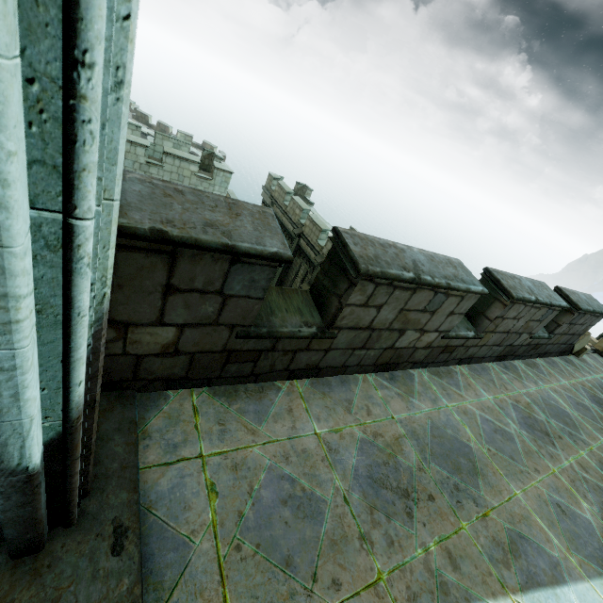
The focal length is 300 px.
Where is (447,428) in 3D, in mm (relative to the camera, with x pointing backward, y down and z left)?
(-4047, 1701, -1954)

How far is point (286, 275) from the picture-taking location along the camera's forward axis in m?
22.1

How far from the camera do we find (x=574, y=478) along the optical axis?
169 inches

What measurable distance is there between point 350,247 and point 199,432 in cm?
220

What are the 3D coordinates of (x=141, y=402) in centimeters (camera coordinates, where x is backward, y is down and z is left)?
(-265, 89, 140)

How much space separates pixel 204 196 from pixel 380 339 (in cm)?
263

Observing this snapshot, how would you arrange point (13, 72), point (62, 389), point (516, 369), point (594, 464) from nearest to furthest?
point (13, 72) → point (62, 389) → point (594, 464) → point (516, 369)

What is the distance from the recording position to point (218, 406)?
292 cm

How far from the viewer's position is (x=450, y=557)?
2.67 meters

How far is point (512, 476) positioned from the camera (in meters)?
3.82

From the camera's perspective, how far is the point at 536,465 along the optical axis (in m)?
4.18

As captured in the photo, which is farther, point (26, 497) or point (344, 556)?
point (344, 556)

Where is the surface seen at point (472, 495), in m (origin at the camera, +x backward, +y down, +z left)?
(-3.32, 2.13, -1.88)

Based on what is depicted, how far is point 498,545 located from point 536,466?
178 cm

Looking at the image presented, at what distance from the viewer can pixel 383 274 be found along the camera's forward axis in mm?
2957

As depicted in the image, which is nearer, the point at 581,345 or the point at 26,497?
the point at 26,497

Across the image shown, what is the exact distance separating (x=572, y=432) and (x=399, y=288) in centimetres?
489

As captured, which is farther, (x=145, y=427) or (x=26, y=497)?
(x=145, y=427)

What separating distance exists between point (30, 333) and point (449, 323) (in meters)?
4.53

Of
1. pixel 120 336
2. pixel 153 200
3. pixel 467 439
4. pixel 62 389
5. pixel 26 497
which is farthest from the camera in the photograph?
pixel 467 439

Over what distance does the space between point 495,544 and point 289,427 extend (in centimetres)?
230

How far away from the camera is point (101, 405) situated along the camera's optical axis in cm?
244

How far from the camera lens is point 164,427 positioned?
8.41ft
